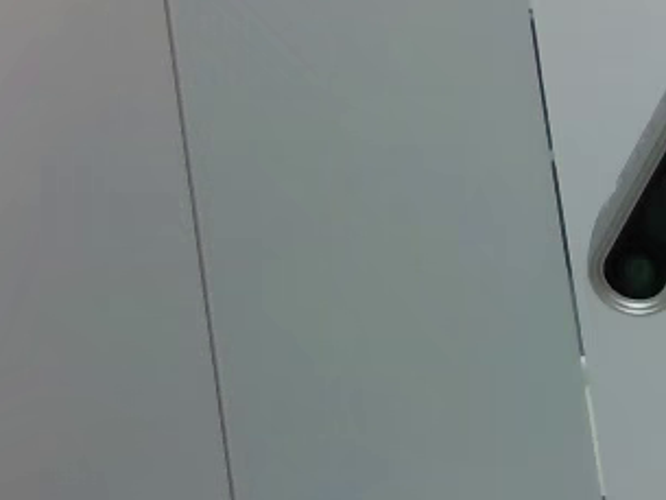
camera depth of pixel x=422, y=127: 0.86 metres
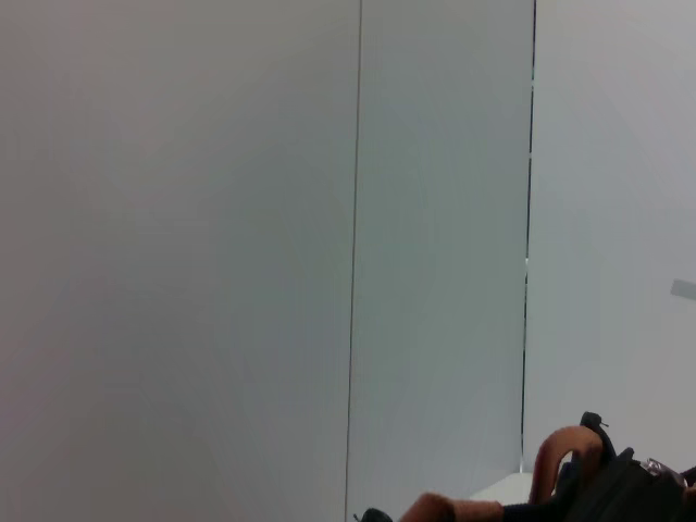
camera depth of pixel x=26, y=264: 0.44 metres
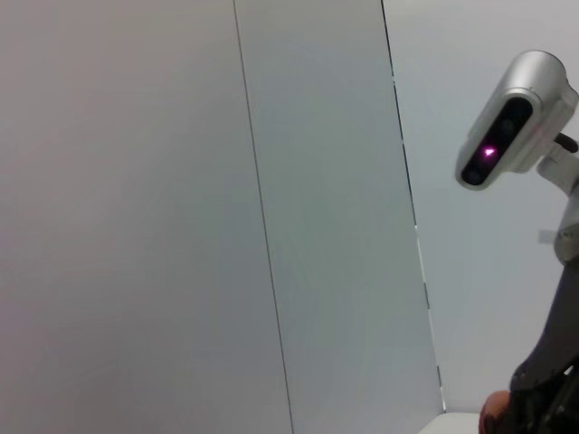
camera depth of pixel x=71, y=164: 0.49 metres
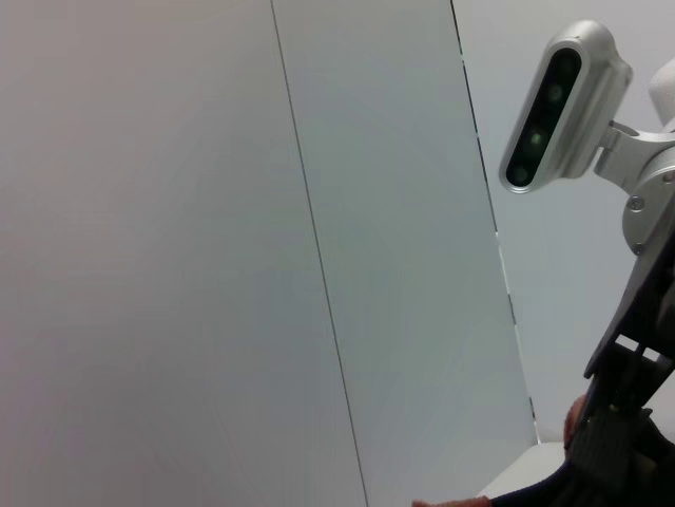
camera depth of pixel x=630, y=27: 0.85 metres
